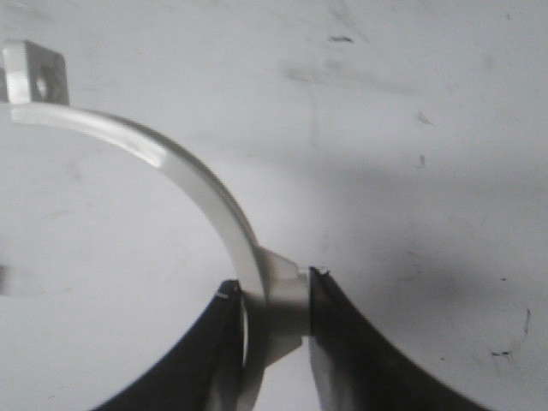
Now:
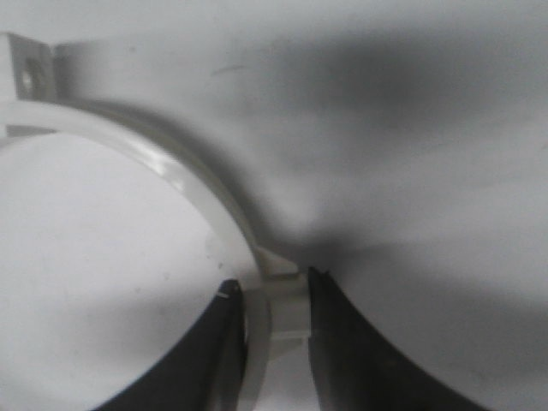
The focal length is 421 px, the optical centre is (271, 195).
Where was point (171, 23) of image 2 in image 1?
[76, 65]
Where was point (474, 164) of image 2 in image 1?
[195, 152]
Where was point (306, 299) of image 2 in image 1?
moved
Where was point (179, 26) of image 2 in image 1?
[79, 67]
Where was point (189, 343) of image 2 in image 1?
on the gripper
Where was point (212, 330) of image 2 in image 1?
on the gripper
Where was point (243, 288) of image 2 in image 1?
on the gripper
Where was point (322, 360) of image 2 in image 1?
on the gripper
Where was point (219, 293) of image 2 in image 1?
on the gripper
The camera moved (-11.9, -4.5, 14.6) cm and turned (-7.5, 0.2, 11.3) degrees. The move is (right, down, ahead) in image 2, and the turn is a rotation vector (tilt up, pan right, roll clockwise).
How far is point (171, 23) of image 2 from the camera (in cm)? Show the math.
In image 1: (76, 65)
Lens distortion: small
With the camera's turn undone = (76, 65) rotated by (7.5, -0.2, -11.3) degrees = (37, 46)
Shift in x = 37 − 171 = -134 px
Pixels from centre = 37 − 271 = -234 px
Depth = (focal length × move right − pixels from centre × move ahead) / shift = (421 × (-11.9) − (-234) × 14.6) / (-134) = (-5009.9 − (-3416.4)) / (-134) = -1593.5 / (-134) = 11.9 cm
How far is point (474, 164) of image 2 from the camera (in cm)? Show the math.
In image 1: (195, 152)
Lens distortion: small
With the camera's turn undone = (195, 152) rotated by (7.5, -0.2, -11.3) degrees = (179, 112)
Shift in x = 179 − 474 = -295 px
Pixels from centre = 179 − 271 = -92 px
Depth = (focal length × move right − pixels from centre × move ahead) / shift = (421 × (-11.9) − (-92) × 14.6) / (-295) = (-5009.9 − (-1343.2)) / (-295) = -3666.7 / (-295) = 12.4 cm
